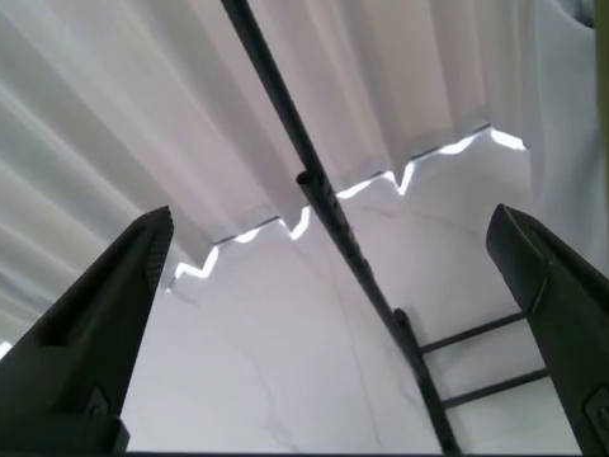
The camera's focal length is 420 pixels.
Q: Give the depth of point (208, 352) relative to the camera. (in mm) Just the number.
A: 1339
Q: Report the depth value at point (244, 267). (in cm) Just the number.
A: 152.2
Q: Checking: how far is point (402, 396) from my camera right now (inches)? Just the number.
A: 40.6
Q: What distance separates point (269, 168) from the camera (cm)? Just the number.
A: 138.8
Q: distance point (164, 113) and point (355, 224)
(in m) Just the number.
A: 0.713
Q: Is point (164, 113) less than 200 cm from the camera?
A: yes
